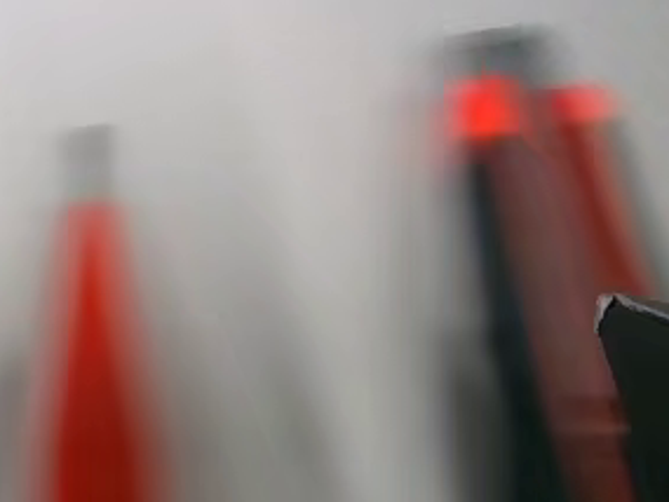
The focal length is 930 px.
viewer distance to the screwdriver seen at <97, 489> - 5 inches
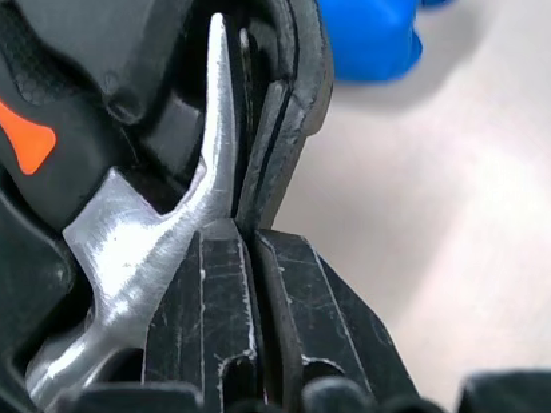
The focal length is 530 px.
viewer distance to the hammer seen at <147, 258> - 5 inches
